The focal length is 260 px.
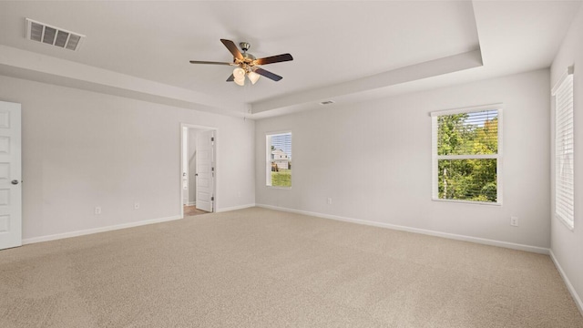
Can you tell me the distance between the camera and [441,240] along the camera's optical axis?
3.96m

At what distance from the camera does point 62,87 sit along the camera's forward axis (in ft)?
13.6

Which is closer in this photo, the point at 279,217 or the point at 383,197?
the point at 383,197

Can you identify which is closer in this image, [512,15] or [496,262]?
[512,15]

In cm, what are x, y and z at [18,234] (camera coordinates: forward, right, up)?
(368, -388, -100)

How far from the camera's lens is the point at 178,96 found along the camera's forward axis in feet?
16.5

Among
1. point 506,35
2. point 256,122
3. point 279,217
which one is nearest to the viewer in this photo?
point 506,35

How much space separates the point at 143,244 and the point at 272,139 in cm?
401

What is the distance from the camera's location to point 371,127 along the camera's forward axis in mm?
5004

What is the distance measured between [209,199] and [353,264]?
448cm

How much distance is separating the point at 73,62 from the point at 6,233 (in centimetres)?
256

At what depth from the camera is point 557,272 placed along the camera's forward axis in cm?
281

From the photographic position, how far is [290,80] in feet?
15.0

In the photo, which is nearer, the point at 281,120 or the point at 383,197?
the point at 383,197

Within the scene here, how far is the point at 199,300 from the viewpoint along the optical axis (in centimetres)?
224

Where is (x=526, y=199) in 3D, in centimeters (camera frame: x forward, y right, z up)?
(352, 321, -49)

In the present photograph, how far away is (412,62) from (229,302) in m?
3.81

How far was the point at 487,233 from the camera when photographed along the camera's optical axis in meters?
3.79

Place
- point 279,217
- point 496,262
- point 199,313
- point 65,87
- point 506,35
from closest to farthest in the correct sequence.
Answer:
point 199,313, point 506,35, point 496,262, point 65,87, point 279,217

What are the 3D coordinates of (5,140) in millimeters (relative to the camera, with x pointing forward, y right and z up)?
(3574, -3963, 321)

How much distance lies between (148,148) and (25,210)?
1980mm

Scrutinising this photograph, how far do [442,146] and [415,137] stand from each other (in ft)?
1.40

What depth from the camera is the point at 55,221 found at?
13.4 feet
